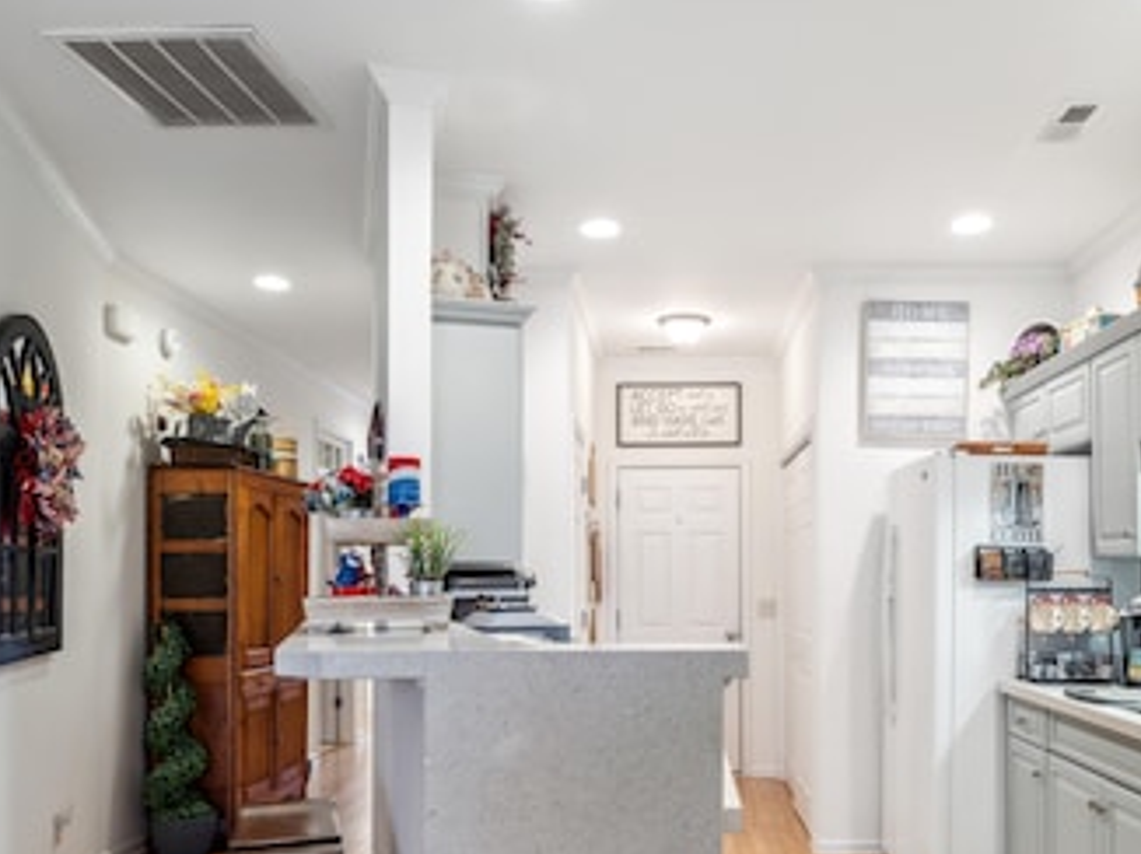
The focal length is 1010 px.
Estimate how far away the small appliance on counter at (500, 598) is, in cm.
255.5
